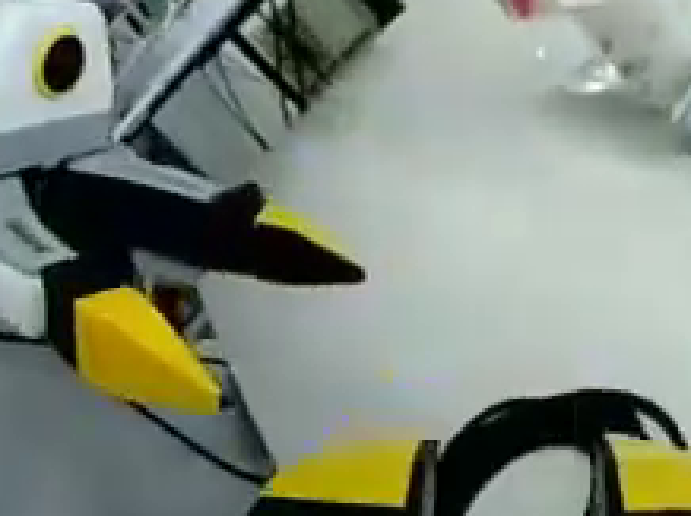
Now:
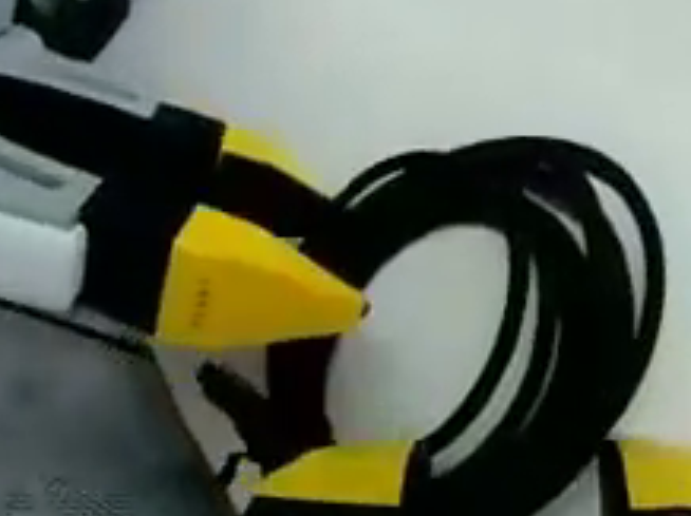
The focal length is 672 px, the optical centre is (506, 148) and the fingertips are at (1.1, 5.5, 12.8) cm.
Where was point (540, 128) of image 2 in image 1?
[607, 382]
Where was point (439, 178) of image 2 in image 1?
[531, 413]
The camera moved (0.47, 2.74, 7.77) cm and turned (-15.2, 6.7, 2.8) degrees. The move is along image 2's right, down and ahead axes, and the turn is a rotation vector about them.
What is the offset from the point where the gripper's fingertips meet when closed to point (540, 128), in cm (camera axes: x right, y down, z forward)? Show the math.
Same point in image 1: (607, 382)
Lens distortion: too large to triangulate
Depth by eye ≈ 18.2 cm
Right of the camera = (x - centre x) × depth / focal length = (540 - 506) × 18.2 / 672 = 0.9 cm
Down from the camera = (y - centre y) × depth / focal length = (128 - 148) × 18.2 / 672 = -0.5 cm
Offset = (right, down, depth) - fingertips = (0.9, -0.5, 18.2) - (1.1, 5.5, 12.8) = (-0.2, -6.0, 5.4) cm
Is that point where the fingertips would close? no
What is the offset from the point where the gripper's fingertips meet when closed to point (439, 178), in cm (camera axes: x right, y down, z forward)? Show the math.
Same point in image 1: (531, 413)
Lens distortion: too large to triangulate
Depth by eye ≈ 17.9 cm
Right of the camera = (x - centre x) × depth / focal length = (439 - 506) × 17.9 / 672 = -1.8 cm
Down from the camera = (y - centre y) × depth / focal length = (178 - 148) × 17.9 / 672 = 0.8 cm
Offset = (right, down, depth) - fingertips = (-1.8, 0.8, 17.9) - (1.1, 5.5, 12.8) = (-2.9, -4.7, 5.1) cm
Is that point where the fingertips would close? no
